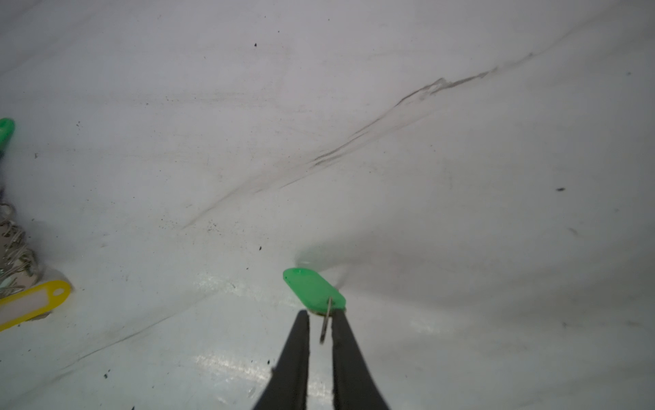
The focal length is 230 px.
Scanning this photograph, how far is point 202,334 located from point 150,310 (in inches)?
1.75

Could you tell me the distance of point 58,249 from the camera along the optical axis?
18.6 cm

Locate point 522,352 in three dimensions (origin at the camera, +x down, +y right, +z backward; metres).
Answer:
(0.078, 0.106, -0.120)

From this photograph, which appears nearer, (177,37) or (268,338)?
(268,338)

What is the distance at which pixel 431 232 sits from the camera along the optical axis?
0.440 feet

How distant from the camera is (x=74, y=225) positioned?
0.185 meters

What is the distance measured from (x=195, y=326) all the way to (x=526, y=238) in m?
0.209

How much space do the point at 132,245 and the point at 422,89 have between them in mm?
230

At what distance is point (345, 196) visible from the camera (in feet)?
0.479

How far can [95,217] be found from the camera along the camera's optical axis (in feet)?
0.599

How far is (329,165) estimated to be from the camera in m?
0.150

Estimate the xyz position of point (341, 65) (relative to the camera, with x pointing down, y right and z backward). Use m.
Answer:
(-0.081, 0.015, -0.156)

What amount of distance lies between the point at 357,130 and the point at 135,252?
18.3 cm

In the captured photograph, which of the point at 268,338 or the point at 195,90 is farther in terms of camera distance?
the point at 195,90

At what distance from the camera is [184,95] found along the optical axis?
0.178 m

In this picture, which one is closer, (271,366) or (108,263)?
(271,366)

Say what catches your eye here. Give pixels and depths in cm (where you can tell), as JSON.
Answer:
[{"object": "marble table", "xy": [425, 177], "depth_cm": 13.8}, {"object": "little split ring", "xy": [325, 321]}]

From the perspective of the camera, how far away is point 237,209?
0.524 ft
